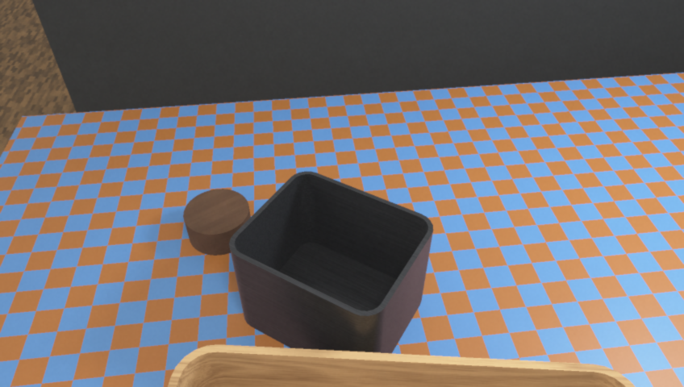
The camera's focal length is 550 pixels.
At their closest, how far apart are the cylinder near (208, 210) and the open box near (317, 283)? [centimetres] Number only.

4.6

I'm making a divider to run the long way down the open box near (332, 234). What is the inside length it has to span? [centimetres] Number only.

12.2

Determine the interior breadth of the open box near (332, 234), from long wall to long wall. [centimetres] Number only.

10.1

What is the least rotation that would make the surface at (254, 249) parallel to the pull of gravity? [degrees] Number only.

0

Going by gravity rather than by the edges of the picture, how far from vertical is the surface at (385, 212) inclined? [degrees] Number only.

0

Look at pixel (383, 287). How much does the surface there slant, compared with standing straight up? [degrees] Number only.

90

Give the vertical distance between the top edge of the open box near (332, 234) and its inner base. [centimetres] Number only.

8.7

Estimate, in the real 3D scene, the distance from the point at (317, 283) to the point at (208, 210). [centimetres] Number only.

12.7

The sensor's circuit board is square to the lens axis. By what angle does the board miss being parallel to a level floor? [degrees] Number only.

47

